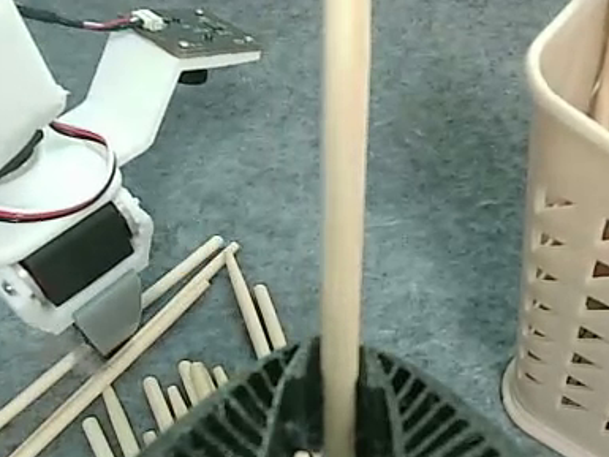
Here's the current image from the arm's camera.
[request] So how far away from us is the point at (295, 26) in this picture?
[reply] 42.5 centimeters or so.
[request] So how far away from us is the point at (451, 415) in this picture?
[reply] 10.5 centimeters or so.
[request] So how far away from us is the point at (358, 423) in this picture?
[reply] 12.5 centimeters or so.
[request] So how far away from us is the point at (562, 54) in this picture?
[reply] 15.3 centimeters or so.
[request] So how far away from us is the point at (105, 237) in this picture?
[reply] 23.7 centimeters or so.
